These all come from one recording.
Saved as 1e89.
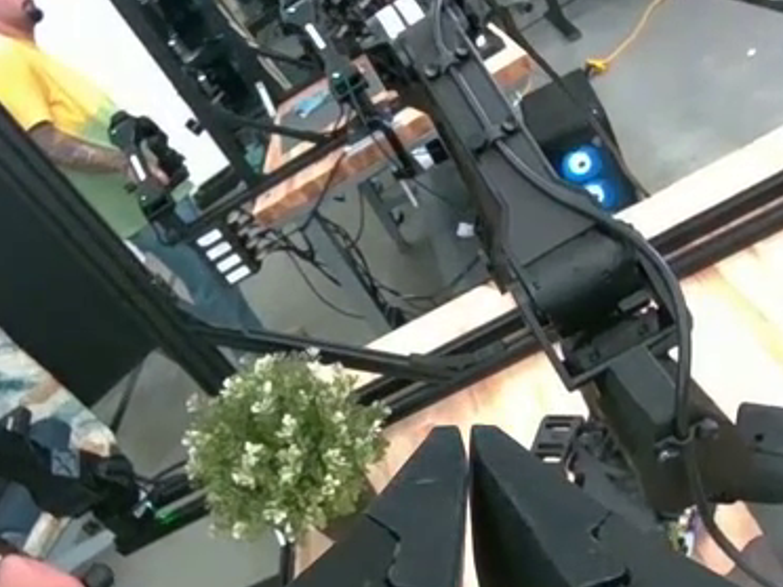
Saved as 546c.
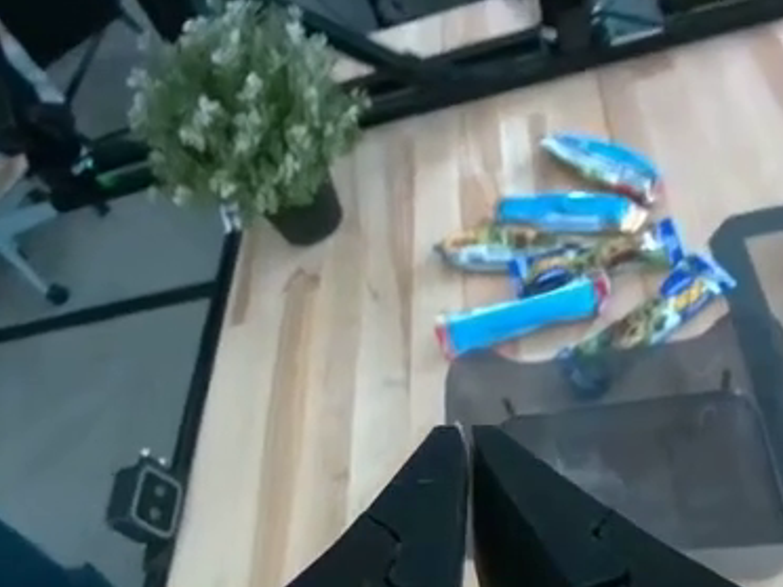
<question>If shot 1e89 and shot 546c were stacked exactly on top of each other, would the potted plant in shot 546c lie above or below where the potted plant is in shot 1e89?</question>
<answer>above</answer>
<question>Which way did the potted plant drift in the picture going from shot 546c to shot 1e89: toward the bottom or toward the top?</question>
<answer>toward the bottom</answer>
